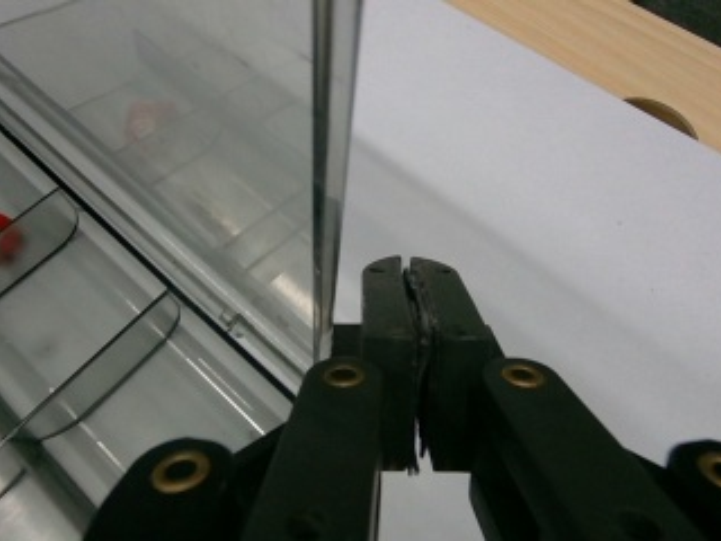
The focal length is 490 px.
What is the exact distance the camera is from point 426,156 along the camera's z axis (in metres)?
0.210

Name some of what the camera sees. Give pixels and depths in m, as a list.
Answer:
- lid [228, 136]: 0.213 m

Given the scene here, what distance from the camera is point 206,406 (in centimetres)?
16.6

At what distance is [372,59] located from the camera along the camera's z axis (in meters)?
0.234

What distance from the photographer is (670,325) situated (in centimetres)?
18.0

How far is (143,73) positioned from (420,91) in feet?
0.424

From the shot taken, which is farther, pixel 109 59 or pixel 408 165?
pixel 109 59

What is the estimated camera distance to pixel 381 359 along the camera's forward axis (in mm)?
75

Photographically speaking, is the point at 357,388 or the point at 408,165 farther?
the point at 408,165

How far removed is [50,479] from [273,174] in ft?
0.436

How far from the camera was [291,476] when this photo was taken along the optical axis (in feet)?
0.171

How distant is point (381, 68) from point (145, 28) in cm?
11.9

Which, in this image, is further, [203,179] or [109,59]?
[109,59]

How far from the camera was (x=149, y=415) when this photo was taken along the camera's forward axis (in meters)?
0.164

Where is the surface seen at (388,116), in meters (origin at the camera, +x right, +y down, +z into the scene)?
(0.013, -0.069, 0.219)

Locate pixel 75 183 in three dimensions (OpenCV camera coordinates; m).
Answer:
(-0.087, -0.027, 0.150)

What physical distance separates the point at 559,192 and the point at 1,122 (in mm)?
206

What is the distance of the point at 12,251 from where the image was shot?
0.173m
